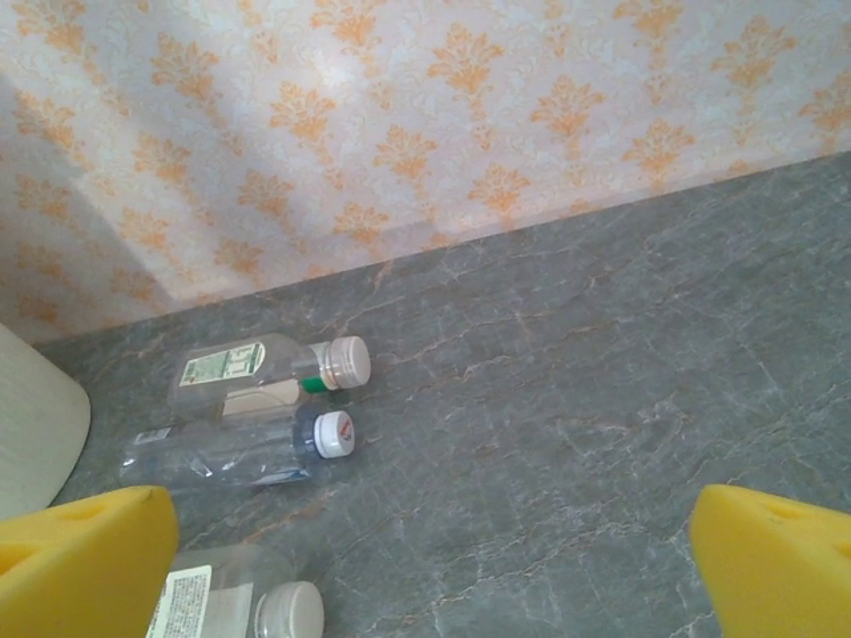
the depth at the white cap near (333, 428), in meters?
approximately 0.367m
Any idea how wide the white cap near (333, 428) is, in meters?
approximately 0.031m
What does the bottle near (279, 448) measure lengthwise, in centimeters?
approximately 18.5cm
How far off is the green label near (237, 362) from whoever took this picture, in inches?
approximately 16.4in
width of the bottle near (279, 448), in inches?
approximately 1.9in
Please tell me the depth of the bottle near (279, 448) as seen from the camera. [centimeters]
approximately 36.7cm
